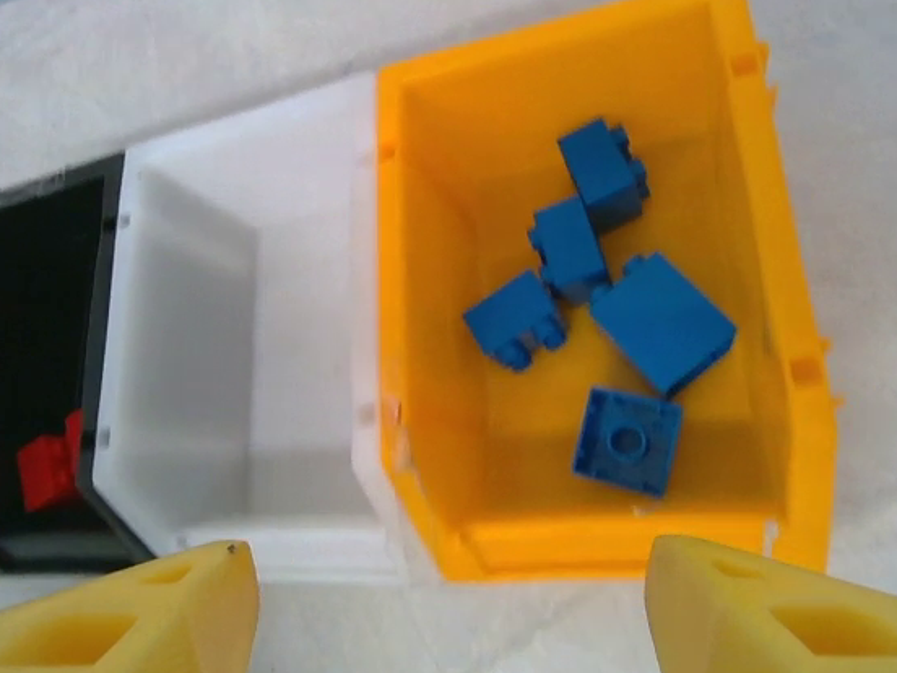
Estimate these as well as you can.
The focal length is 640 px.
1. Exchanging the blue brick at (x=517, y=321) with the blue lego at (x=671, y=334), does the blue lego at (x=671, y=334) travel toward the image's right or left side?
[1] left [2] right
1
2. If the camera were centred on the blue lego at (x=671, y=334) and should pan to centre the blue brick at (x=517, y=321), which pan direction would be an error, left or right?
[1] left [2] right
2
